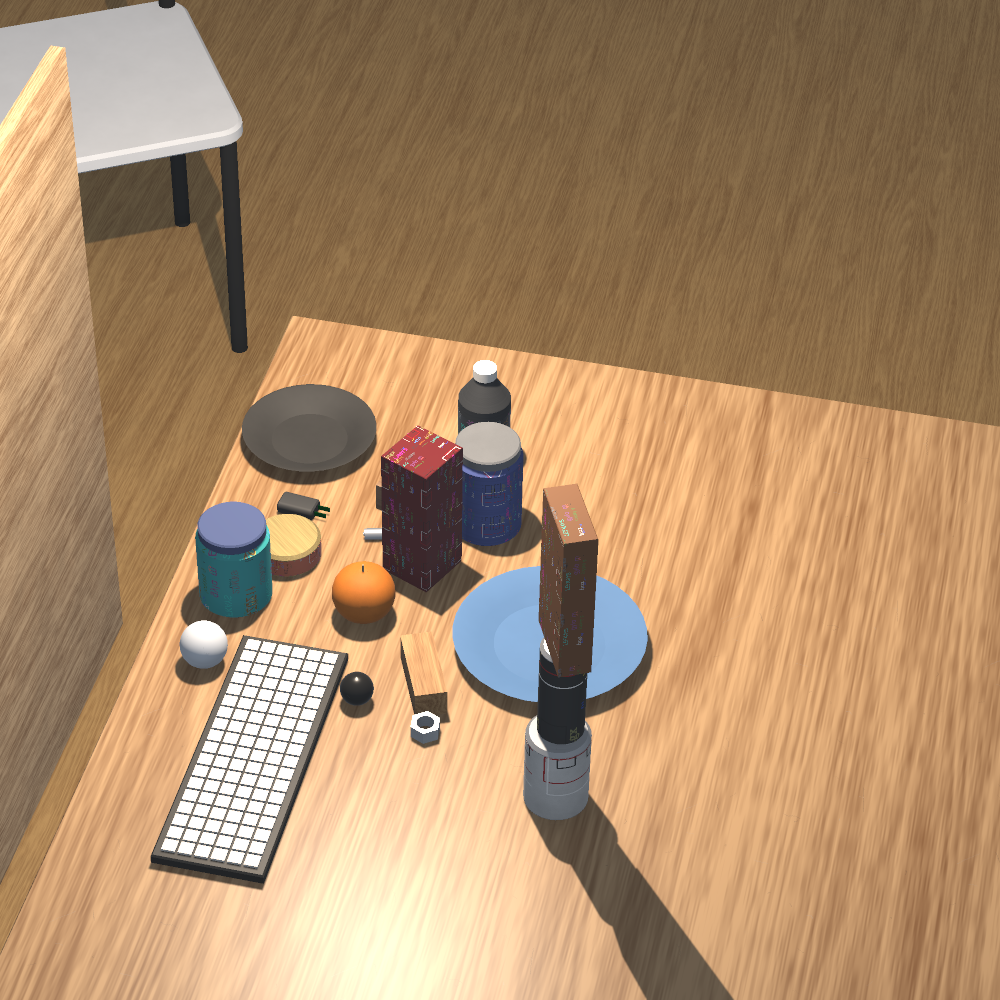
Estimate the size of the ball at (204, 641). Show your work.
Real size ≈ 5.5 cm
Edges: (204, 621), (204, 668)
Size in pixels = 668 - 621 = 47 px
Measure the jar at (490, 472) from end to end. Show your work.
Real size ≈ 15.4 cm
Edges: (487, 422), (496, 544)
Size in pixels = √((496 - 487)² + (544 - 422)²) = 122 px
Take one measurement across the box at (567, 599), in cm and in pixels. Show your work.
Real size ≈ 21.3 cm
Edges: (565, 675), (571, 484)
Size in pixels = √((571 - 565)² + (675 - 484)²) = 191 px
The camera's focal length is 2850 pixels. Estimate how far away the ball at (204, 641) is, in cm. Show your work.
Distance = focal length · real size / size in pixels = 2850 · 5.5 / 47 = 333.5 cm
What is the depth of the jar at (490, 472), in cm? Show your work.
Distance = focal length · real size / size in pixels = 2850 · 15.4 / 122 = 359.8 cm
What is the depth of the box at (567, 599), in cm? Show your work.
Distance = focal length · real size / size in pixels = 2850 · 21.3 / 191 = 317.8 cm
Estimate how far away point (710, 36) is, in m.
5.647
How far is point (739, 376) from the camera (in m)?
4.859
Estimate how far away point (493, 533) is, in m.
3.529
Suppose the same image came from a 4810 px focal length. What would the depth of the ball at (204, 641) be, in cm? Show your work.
Distance = focal length · real size / size in pixels = 4810 · 5.5 / 47 = 562.9 cm
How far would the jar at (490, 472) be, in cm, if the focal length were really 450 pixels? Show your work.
Distance = focal length · real size / size in pixels = 450 · 15.4 / 122 = 56.8 cm
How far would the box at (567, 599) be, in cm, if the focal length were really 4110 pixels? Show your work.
Distance = focal length · real size / size in pixels = 4110 · 21.3 / 191 = 458.3 cm
